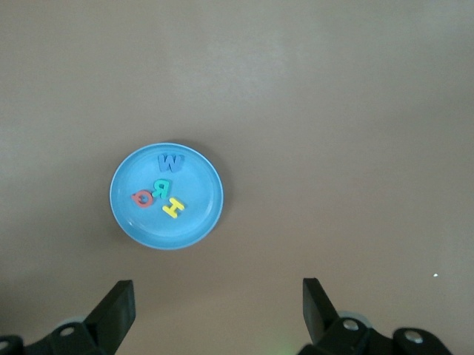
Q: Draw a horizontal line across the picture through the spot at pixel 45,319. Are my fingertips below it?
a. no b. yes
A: a
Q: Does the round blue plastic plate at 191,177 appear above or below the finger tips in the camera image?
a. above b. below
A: a
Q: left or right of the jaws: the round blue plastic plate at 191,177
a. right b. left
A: b
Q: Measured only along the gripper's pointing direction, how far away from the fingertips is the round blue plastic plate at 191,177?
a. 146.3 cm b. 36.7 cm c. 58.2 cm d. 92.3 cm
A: b
